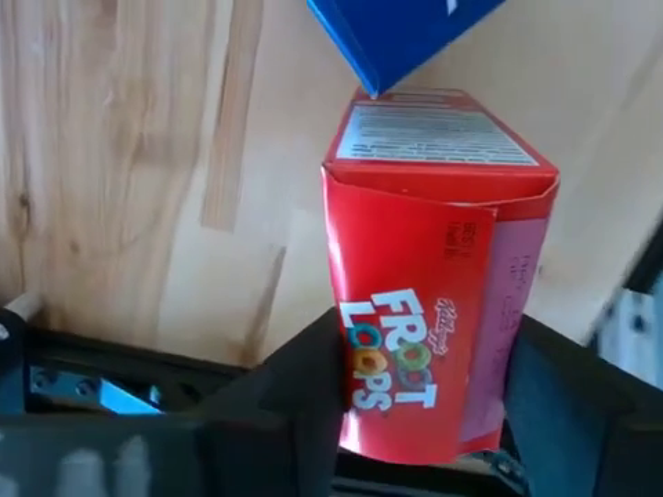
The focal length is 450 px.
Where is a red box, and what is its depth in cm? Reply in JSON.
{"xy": [441, 187], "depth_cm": 7.3}
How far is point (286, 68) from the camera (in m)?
0.20
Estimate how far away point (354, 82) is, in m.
0.20
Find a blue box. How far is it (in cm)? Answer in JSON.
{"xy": [388, 33], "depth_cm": 9.4}
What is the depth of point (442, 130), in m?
0.10
